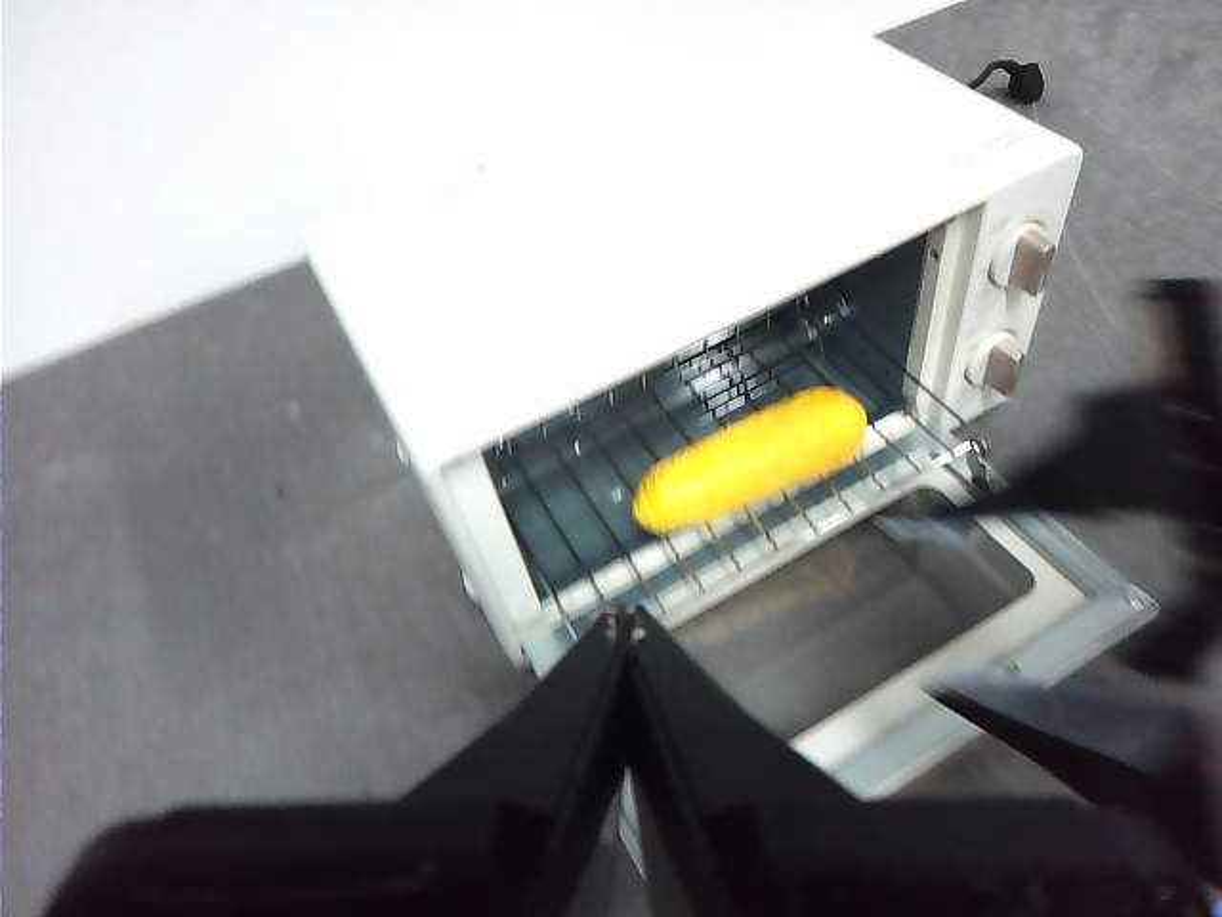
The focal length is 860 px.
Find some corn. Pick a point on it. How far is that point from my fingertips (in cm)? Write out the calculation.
Where the fingertips would meet: pixel (632, 667), depth ≈ 12.3 cm
Corn: pixel (749, 461), depth ≈ 44.8 cm
Ahead = object depth − fingertip depth = 44.8 − 12.3 = 32.5 cm
Right of the fingertips ≈ 6.3 cm
Down from the fingertips ≈ -2.9 cm
Distance = √(ahead² + right² + down²) = √(32.5² + 6.3² + (-2.9)²) = 33.2 cm
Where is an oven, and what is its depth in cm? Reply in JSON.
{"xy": [575, 230], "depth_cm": 43.6}
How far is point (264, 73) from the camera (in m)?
0.689
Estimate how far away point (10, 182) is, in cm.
65.2
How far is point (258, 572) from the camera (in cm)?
57.8
